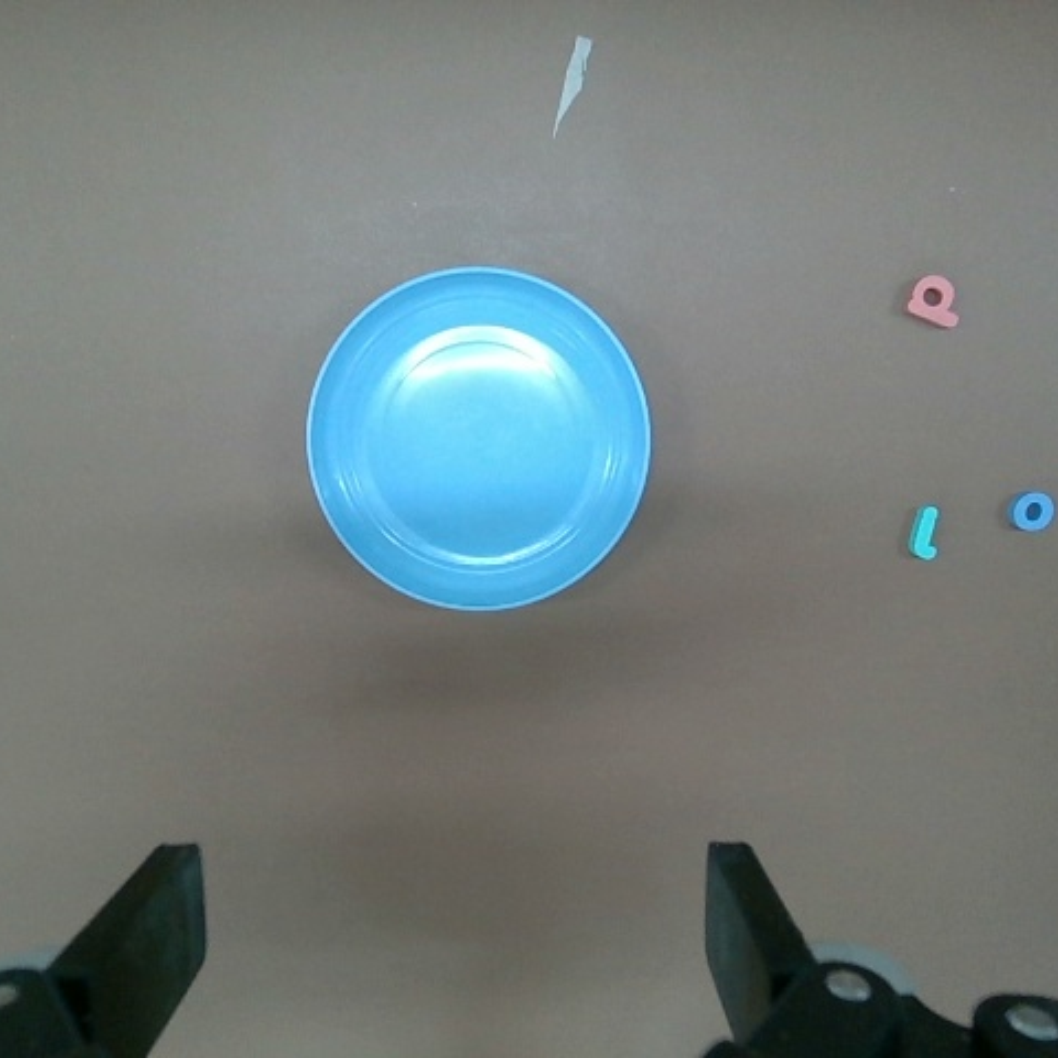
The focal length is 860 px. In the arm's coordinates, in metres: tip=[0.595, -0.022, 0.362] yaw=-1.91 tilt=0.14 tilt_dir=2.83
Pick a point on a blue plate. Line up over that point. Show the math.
Blue plate: at (483, 430)
Going straight down, the gripper lands at: (491, 504)
Offset right in the picture ≈ -0.003 m
Offset up in the picture ≈ 0.044 m
Picture right, in the arm's axes = (cos(yaw), sin(yaw)) = (cos(-1.91), sin(-1.91)) = (-0.333, -0.943)
Picture up, in the arm's axes = (-sin(yaw), cos(yaw)) = (0.943, -0.333)
Move = offset right * picture right + offset up * picture up = -0.003 * (-0.333, -0.943) + 0.044 * (0.943, -0.333) = (0.042, -0.012) m
New position = tip + move = (0.595, -0.022) + (0.042, -0.012) = (0.637, -0.034) m
Distance to move = sqrt(0.042^2 + (-0.012)^2) = 0.044 m
Lined up before moving (within 0.02 m)? 0.044 >= 0.02, so no
